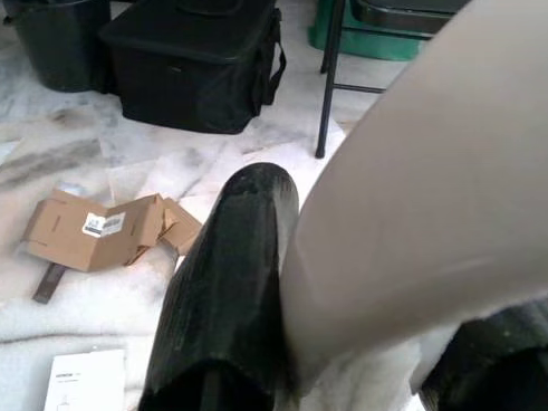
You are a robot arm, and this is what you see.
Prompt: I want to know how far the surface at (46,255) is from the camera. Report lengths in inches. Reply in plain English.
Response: The depth of the surface at (46,255) is 33.7 inches.

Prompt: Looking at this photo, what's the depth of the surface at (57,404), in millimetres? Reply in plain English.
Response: From the viewpoint of this photo, the surface at (57,404) is 691 millimetres away.

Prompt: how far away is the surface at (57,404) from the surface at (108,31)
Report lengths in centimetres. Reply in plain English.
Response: The vector from the surface at (108,31) to the surface at (57,404) has a length of 77.3 centimetres.

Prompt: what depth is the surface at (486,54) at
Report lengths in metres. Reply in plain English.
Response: From the viewpoint of this photo, the surface at (486,54) is 0.063 metres away.

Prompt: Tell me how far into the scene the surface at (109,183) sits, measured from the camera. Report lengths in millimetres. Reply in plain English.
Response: In camera coordinates, the surface at (109,183) has a depth of 1033 millimetres.

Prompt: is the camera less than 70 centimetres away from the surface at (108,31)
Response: no

